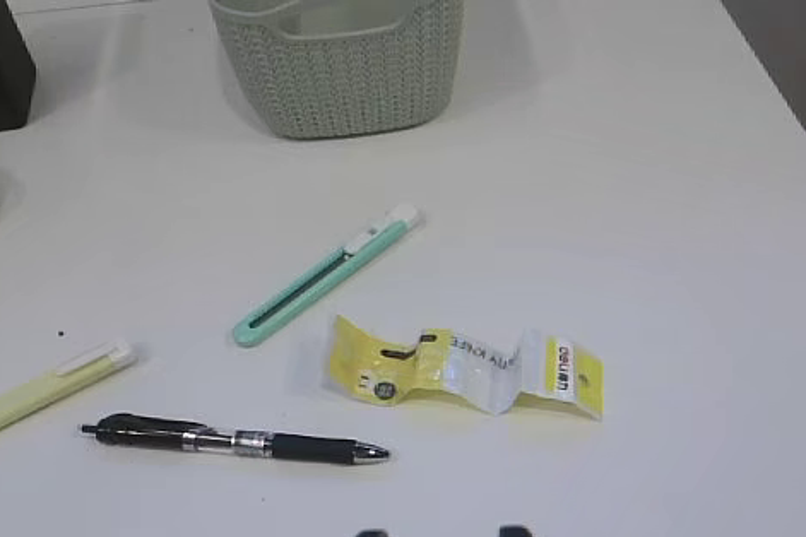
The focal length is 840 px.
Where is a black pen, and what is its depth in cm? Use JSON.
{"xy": [235, 442], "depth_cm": 38.5}
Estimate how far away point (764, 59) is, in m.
1.480
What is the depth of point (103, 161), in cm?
53.4
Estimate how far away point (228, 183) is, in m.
0.514
